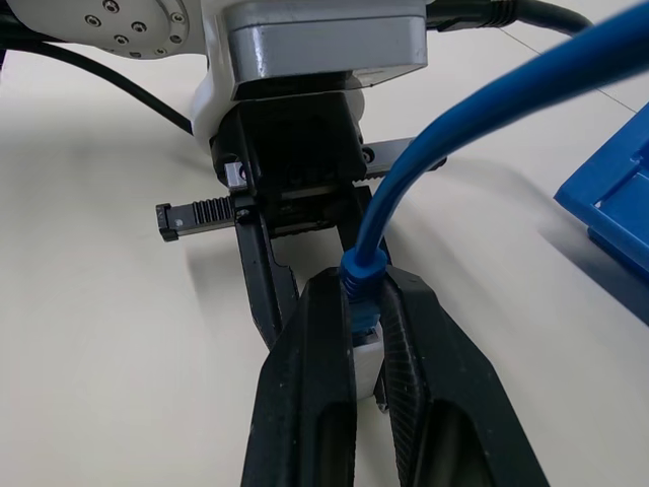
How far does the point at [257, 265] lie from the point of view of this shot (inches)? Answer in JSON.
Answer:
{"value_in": 4.9}
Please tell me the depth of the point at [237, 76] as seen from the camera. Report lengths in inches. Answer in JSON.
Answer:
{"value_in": 3.2}
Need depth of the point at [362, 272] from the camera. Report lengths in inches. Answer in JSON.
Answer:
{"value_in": 3.3}
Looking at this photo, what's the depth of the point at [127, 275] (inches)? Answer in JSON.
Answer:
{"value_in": 6.8}
